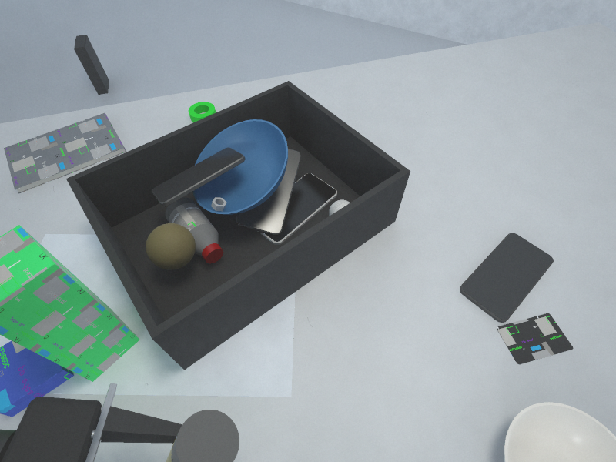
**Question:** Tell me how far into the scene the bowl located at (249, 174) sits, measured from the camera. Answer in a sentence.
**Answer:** The distance from the camera to the bowl located at (249, 174) is 23.8 inches.

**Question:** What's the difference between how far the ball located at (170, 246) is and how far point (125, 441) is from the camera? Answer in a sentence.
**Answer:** The depth of the ball located at (170, 246) exceeds that of point (125, 441) by 7.2 inches.

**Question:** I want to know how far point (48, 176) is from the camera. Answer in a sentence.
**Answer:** Point (48, 176) sits 26.7 inches from the camera.

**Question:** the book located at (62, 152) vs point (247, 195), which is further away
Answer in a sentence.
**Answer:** Between the book located at (62, 152) and point (247, 195), the more distant from the lens is the book located at (62, 152).

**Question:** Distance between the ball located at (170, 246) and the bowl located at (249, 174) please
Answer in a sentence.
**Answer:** The direct distance between the ball located at (170, 246) and the bowl located at (249, 174) works out to 7.4 inches.

